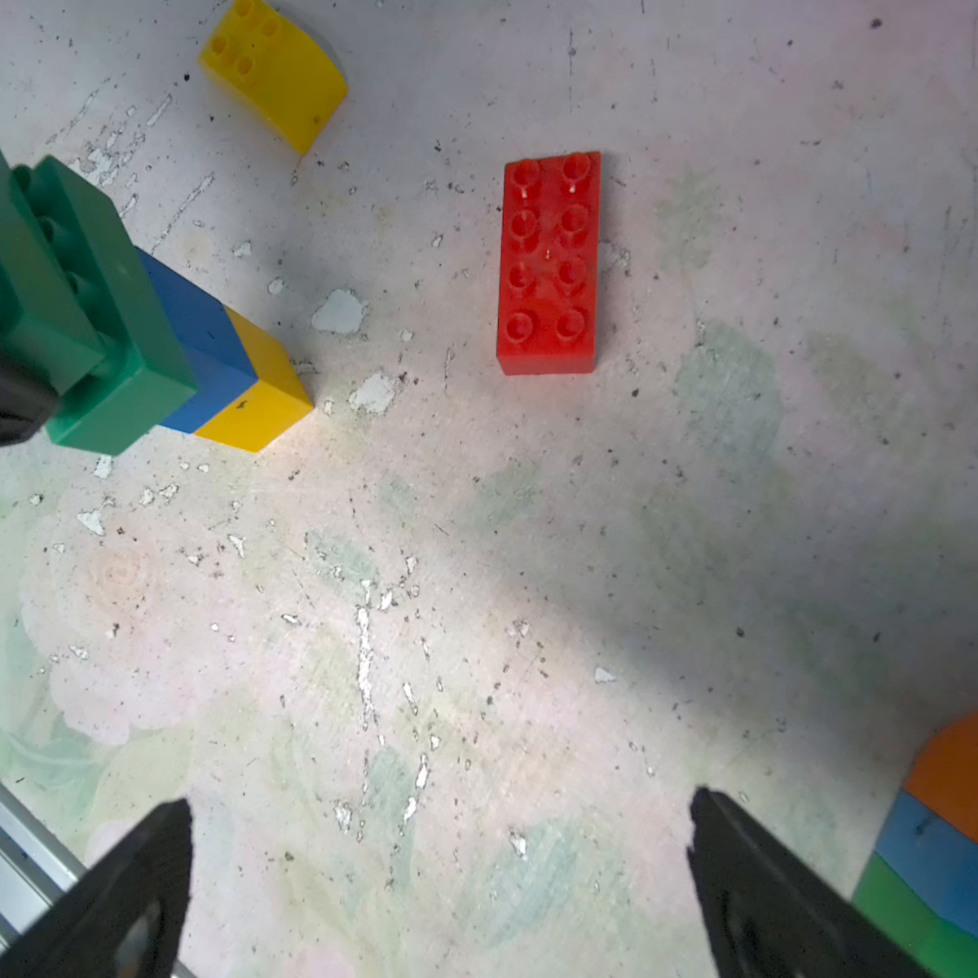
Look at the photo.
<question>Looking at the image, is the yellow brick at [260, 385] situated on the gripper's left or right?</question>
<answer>That's left.</answer>
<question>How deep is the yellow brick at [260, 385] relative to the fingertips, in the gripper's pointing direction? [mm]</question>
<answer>The yellow brick at [260, 385]: 121 mm.</answer>
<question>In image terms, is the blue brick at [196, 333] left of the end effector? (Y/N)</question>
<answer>Y</answer>
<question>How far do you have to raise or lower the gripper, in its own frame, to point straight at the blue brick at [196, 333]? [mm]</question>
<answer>Move 58 mm up.</answer>
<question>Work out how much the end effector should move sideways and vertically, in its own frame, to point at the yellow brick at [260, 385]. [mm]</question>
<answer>It's 58 mm left and 38 mm up.</answer>
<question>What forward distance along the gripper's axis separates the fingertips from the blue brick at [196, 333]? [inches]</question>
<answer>Around 4.0 in forward.</answer>
